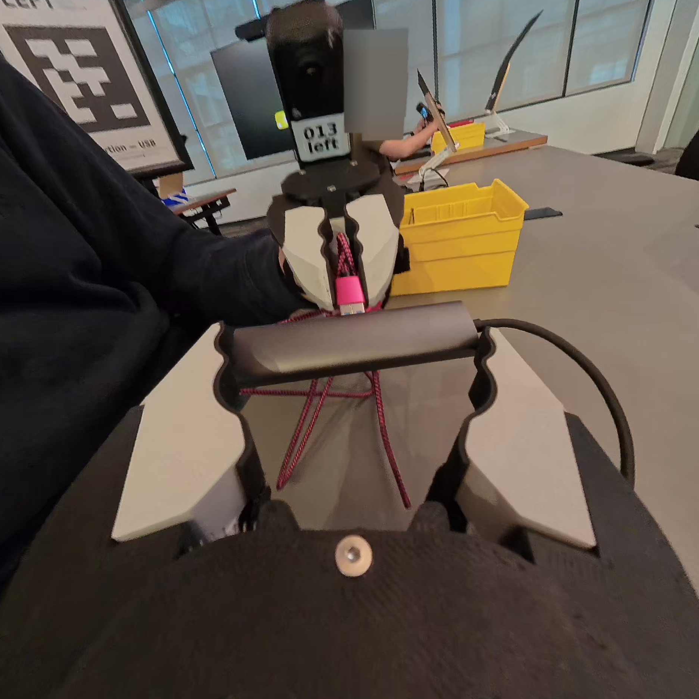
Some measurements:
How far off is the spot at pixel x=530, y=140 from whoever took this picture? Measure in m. 1.501 m
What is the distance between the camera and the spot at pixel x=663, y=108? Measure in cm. 351.0 cm
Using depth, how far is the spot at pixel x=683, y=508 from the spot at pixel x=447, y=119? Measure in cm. 528.3 cm
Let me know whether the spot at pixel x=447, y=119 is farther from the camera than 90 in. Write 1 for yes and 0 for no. 1
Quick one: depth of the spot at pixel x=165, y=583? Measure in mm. 46 mm
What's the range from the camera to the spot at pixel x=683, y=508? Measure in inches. 6.7 in
